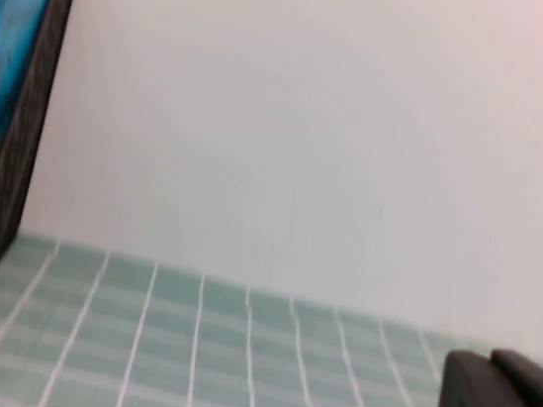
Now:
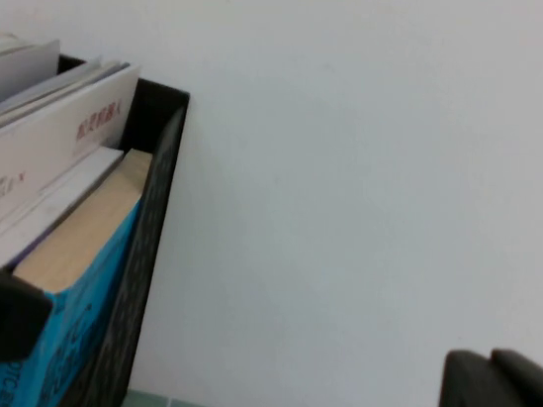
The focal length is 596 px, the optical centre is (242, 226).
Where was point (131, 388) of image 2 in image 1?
[22, 229]
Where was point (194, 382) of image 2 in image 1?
[82, 220]
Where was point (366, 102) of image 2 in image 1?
out of view
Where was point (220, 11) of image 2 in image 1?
out of view
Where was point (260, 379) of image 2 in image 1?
[141, 214]
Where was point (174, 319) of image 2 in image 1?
[67, 156]
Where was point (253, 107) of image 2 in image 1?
out of view
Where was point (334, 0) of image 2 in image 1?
out of view
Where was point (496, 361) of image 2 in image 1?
on the gripper
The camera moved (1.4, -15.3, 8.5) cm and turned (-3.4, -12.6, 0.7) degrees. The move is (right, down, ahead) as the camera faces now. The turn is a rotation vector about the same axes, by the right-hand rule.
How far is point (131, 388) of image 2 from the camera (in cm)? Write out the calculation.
Match in image 1: (22, 229)
Lens distortion: small
Without the rotation = (22, 229) rotated by (3.4, 12.6, -0.7) degrees = (162, 196)
Shift in y = 196 − 388 = -192 px
Pixels from centre = 196 − 226 = -30 px
Depth = (focal length × move down − pixels from centre × move ahead) ÷ shift = (596 × (-15.3) − (-30) × 8.5) ÷ (-192) = (-9118.8 − (-255)) ÷ (-192) = -8863.8 ÷ (-192) = 46.2 cm
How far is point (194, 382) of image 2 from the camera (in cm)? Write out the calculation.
Match in image 1: (82, 220)
Lens distortion: small
Without the rotation = (82, 220) rotated by (3.4, 12.6, -0.7) degrees = (216, 186)
Shift in y = 186 − 382 = -196 px
Pixels from centre = 186 − 226 = -40 px
Depth = (focal length × move down − pixels from centre × move ahead) ÷ shift = (596 × (-15.3) − (-40) × 8.5) ÷ (-196) = (-9118.8 − (-340)) ÷ (-196) = -8778.8 ÷ (-196) = 44.8 cm
